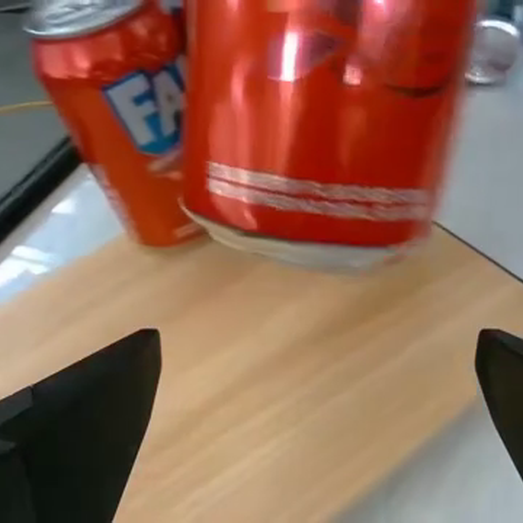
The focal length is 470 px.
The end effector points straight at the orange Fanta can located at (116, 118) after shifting 3.0 inches left and 1.8 inches up.
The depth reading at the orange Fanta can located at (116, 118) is 7.8 inches.
